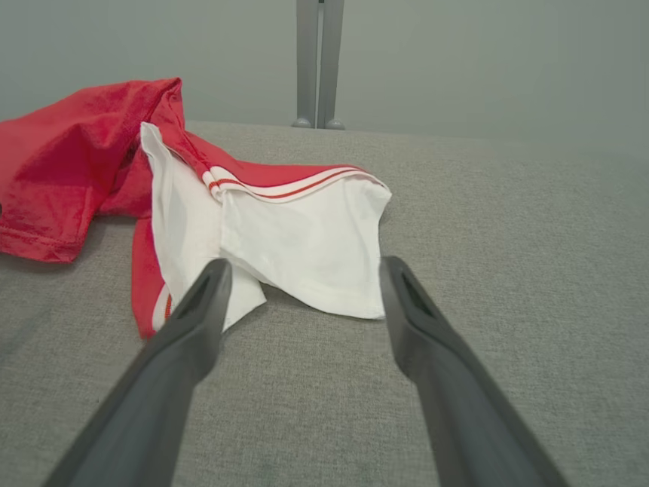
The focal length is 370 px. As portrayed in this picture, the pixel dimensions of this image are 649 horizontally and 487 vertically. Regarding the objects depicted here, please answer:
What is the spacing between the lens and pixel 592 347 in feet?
0.809

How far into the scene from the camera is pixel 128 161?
27.1 centimetres

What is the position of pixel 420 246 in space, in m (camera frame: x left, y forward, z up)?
(-0.074, 0.297, -0.002)

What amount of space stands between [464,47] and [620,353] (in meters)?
0.563

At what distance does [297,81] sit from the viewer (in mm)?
692

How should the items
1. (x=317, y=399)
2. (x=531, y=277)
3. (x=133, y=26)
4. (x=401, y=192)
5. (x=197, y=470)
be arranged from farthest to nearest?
(x=133, y=26), (x=401, y=192), (x=531, y=277), (x=317, y=399), (x=197, y=470)

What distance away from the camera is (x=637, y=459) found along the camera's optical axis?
203mm

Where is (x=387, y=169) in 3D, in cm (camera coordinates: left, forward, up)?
(-6.2, 37.8, 7.4)

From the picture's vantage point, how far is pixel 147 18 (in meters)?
0.618

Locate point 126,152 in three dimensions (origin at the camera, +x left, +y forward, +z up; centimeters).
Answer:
(15.1, 26.9, 6.9)

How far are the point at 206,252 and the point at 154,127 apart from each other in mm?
84

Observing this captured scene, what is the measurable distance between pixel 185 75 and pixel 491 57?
1.813 feet

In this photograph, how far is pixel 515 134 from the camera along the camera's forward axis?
74.2 centimetres

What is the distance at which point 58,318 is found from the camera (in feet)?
0.742

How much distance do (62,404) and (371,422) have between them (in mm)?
172

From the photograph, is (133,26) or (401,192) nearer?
(401,192)

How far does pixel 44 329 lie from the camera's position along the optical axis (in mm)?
220

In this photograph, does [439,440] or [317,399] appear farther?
[317,399]

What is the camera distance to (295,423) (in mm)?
199

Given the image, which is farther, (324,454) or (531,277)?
(531,277)

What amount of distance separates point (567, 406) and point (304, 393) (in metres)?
0.148

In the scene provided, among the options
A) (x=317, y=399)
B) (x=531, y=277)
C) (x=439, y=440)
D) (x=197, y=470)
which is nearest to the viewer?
(x=439, y=440)

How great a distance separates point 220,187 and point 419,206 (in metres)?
0.179
